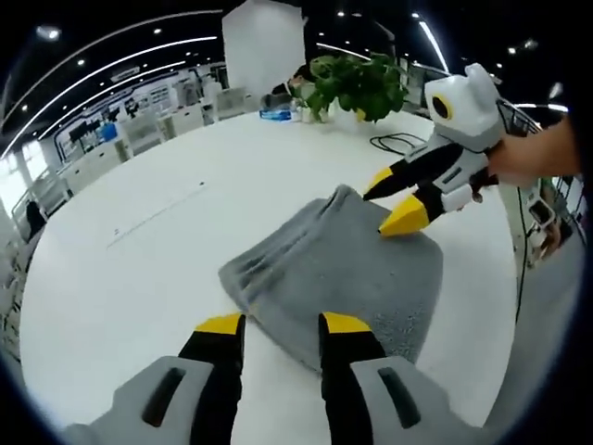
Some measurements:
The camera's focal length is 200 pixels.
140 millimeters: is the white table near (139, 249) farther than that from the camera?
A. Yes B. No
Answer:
A. Yes
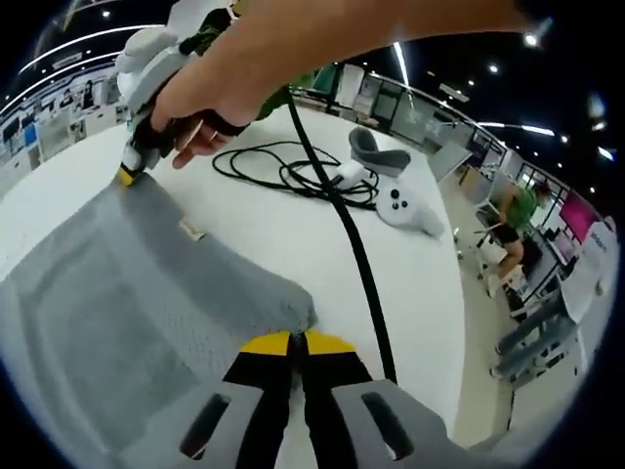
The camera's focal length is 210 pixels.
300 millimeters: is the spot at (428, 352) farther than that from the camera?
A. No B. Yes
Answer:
A. No
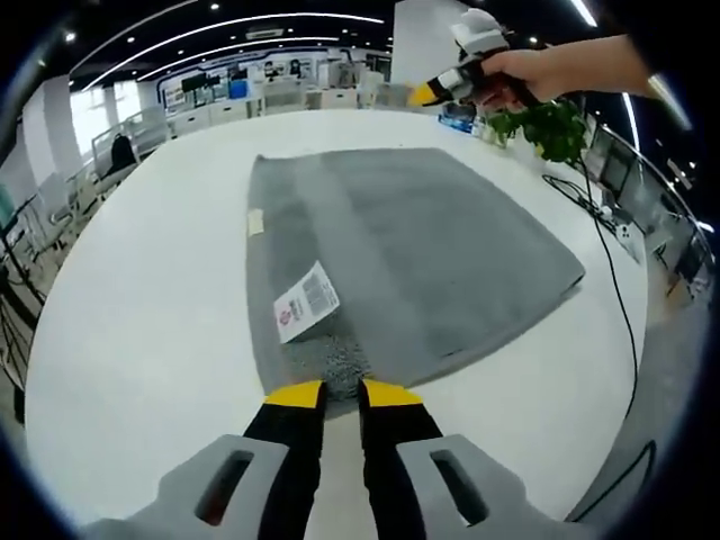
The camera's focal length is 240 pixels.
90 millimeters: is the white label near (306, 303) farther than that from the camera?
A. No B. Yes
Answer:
B. Yes
